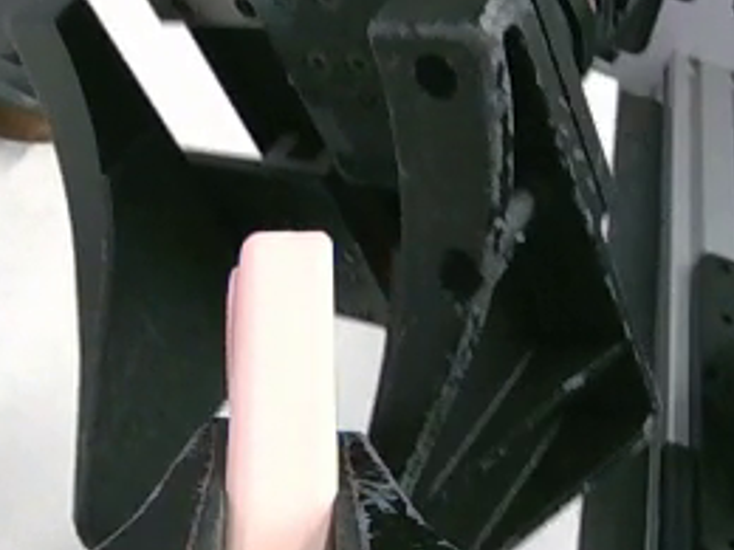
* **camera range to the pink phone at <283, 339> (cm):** 12.2
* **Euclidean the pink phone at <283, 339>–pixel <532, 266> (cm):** 9.0
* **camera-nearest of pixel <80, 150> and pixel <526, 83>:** pixel <526, 83>
